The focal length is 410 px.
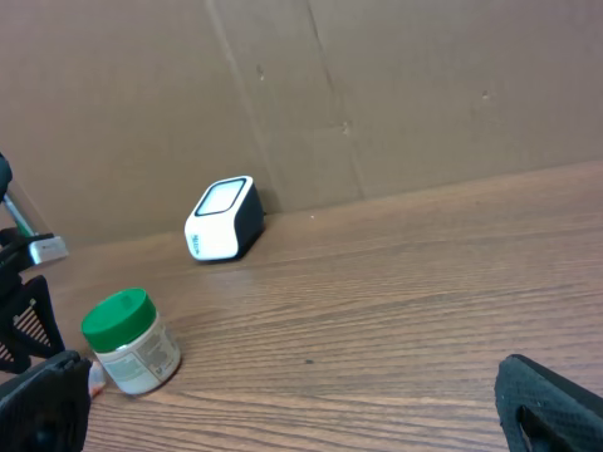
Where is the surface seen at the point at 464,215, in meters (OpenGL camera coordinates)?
(0.202, 0.013, -0.504)

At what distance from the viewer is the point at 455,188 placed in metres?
0.575

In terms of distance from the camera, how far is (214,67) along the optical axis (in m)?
0.626

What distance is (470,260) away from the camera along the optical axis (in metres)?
0.419

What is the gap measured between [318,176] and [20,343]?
0.447 metres

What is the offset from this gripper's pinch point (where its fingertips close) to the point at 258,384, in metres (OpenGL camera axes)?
(-0.038, -0.106, -0.265)

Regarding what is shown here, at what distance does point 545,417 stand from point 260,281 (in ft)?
1.492

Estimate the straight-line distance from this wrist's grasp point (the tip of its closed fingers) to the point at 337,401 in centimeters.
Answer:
24.6

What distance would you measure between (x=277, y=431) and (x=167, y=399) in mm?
127

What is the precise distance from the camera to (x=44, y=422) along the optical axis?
0.250ft

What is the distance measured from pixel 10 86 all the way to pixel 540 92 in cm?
92.5

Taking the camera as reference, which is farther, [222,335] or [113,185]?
[113,185]

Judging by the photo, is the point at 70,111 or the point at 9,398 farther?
the point at 70,111

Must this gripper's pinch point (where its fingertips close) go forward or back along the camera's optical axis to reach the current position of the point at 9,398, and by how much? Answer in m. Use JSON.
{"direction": "back", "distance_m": 0.028}

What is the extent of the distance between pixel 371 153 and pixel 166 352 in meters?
0.393

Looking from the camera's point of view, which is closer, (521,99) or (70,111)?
(521,99)

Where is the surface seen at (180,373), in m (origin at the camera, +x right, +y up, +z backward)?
(-0.122, -0.148, -0.409)

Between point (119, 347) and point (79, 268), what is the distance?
0.497 m

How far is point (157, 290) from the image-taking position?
59.3 cm

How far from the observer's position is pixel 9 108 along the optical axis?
0.825 meters

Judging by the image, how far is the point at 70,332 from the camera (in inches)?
22.23

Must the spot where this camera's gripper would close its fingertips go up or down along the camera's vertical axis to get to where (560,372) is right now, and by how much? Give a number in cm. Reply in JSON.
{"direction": "down", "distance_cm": 6.6}

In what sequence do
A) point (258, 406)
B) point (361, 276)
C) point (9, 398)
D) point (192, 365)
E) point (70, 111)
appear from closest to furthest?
point (9, 398), point (258, 406), point (192, 365), point (361, 276), point (70, 111)

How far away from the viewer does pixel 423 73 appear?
536mm

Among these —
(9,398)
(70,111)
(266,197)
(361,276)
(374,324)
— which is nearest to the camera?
(9,398)

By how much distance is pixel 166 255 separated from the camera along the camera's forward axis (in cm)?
70.4

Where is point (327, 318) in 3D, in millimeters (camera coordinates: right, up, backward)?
(26, -93, -411)
